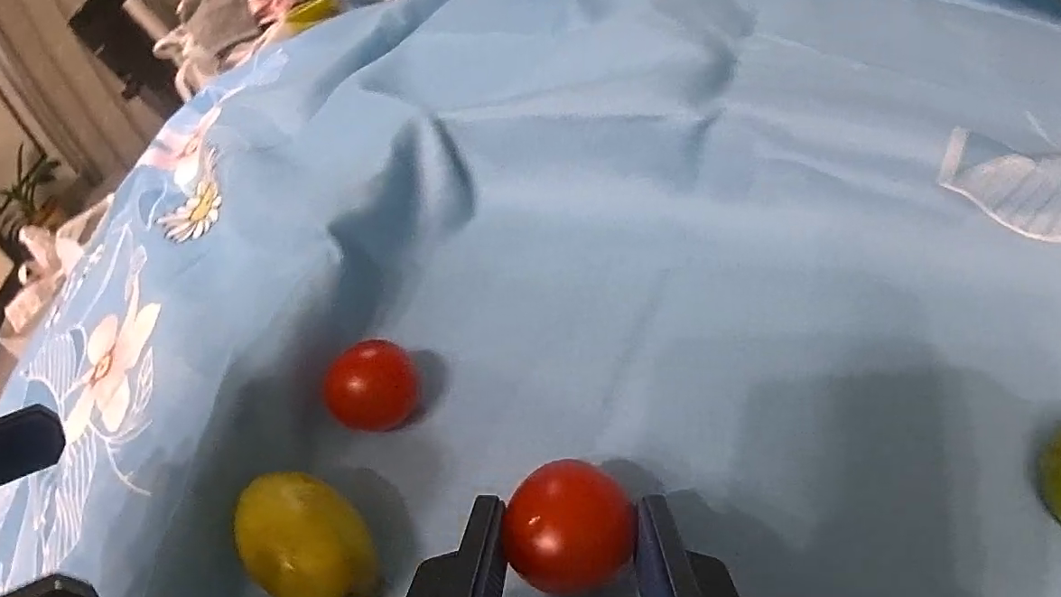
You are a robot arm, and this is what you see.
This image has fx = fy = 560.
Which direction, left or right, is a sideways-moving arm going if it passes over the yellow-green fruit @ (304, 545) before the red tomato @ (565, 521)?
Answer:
right
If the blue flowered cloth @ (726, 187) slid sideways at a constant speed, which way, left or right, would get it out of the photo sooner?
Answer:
right
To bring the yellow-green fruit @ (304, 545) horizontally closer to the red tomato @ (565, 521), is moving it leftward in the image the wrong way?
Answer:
yes
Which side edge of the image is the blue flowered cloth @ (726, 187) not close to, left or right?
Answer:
left
